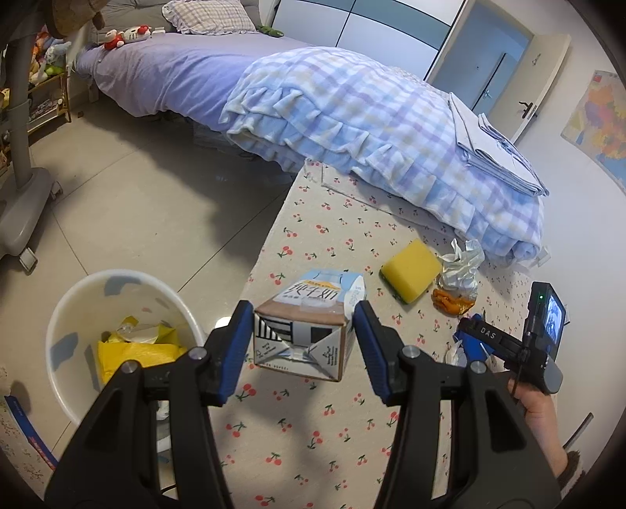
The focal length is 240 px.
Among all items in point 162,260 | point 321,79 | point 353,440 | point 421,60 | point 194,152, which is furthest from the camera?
point 421,60

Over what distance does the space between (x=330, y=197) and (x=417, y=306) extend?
20.1 cm

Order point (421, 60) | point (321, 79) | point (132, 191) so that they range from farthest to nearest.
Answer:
point (421, 60) > point (132, 191) > point (321, 79)

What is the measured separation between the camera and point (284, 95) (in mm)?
358

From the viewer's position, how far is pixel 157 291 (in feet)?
0.696

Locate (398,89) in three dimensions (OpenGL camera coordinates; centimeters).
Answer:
(18.3, 30.3, -36.6)

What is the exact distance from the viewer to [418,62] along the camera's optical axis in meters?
1.465

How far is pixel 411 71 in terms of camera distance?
156.0 cm

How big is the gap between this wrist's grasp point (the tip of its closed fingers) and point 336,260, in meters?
0.165

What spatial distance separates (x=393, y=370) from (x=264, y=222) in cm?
66.4

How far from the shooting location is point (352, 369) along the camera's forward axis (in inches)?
8.42

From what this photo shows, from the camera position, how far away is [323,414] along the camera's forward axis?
0.179 meters

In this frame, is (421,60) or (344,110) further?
(421,60)

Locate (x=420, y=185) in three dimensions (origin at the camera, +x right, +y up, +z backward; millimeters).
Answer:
(186, 96, -342)

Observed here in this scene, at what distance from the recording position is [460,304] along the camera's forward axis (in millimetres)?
292

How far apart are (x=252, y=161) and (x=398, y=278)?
75.8 cm

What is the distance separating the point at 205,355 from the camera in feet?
0.238

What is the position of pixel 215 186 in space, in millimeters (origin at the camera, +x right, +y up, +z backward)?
(-286, 195, -732)

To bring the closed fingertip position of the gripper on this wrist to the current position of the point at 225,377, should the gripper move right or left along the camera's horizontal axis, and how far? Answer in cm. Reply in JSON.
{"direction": "left", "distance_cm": 2.5}

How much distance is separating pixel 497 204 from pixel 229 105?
533mm

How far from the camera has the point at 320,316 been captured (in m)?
0.106

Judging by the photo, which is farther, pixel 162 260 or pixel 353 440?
pixel 162 260

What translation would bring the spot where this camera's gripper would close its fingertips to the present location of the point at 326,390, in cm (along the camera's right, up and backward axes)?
(2.2, -9.9, -6.4)

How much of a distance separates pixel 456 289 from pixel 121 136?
1.241 m

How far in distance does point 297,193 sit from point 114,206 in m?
0.616

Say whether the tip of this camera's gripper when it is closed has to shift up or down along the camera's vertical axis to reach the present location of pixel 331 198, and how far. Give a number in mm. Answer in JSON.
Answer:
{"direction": "up", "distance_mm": 107}

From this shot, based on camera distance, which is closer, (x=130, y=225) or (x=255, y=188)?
(x=130, y=225)
